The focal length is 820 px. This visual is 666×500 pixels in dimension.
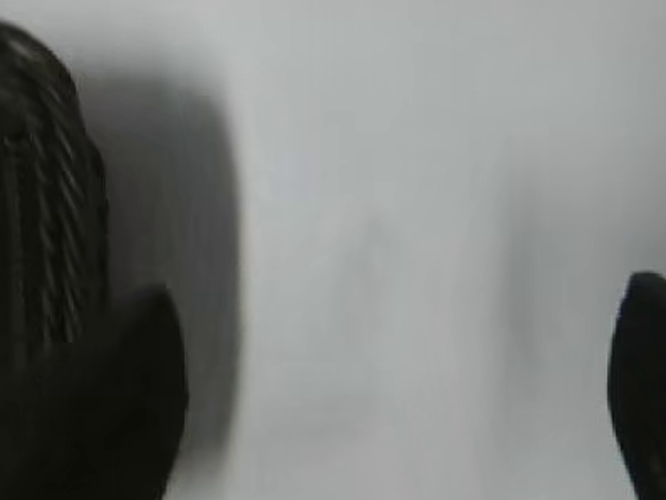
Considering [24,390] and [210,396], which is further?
[210,396]

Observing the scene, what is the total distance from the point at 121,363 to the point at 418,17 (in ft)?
0.864

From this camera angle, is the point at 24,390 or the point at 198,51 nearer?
the point at 24,390

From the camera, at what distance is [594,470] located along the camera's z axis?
329 millimetres

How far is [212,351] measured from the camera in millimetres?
361

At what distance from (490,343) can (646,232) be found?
0.077m

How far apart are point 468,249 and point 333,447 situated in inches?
3.93

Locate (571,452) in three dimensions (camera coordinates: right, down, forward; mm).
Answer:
(95, 81, 331)

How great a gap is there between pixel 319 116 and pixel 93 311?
117 millimetres

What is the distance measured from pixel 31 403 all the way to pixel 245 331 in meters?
0.267

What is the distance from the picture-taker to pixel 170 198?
360 mm

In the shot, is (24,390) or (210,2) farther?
(210,2)

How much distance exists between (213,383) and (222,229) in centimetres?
6.5

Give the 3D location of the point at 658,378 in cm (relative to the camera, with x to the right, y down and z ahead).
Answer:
(4.1, 1.6, 10.2)

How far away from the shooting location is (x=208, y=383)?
0.362 m

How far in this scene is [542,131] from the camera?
32.5cm

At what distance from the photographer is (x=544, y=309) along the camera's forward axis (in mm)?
330

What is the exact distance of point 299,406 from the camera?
35.5cm

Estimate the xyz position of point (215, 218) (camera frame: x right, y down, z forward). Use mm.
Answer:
(-50, -13, 356)

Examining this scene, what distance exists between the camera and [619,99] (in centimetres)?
31.8

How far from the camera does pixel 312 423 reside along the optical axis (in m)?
0.354
